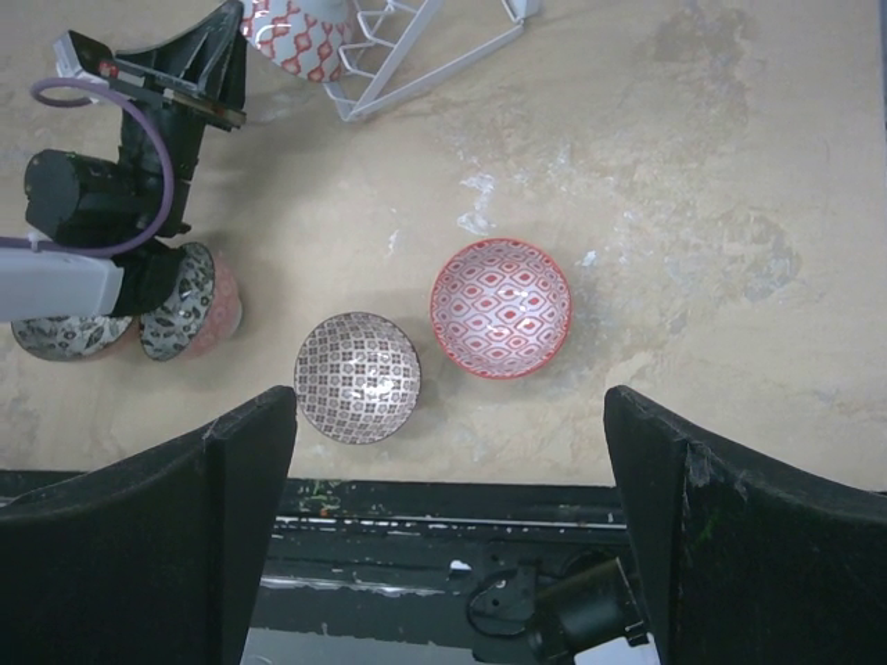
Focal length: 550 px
Operator: To get the pink bowl at <501, 297> onto the dish rack at <352, 110>, is the required image direction down or up?
Robot: up
Operator: Do you think the pink bowl at <501, 297> is too wide for the gripper fingers if they open to 3 inches?
Robot: yes
Operator: Looking at the picture, would you say the dish rack at <352, 110> is left or right of the pink bowl at <501, 297>?
Robot: left
